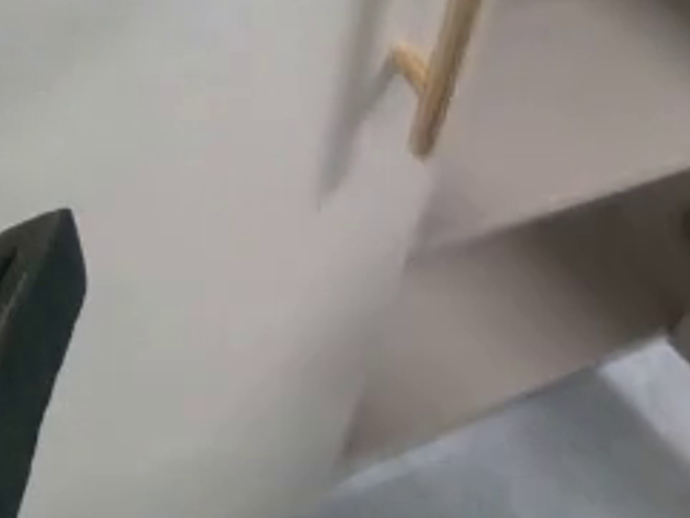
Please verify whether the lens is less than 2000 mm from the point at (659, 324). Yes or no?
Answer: Yes
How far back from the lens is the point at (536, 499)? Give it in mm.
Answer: 872
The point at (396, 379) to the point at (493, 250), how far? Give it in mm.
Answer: 177
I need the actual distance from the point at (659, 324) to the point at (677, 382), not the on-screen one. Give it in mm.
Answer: 123
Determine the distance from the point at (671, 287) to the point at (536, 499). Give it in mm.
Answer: 237
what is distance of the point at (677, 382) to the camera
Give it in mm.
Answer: 983
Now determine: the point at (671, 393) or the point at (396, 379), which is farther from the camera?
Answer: point at (671, 393)
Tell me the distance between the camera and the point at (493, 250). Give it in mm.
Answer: 904
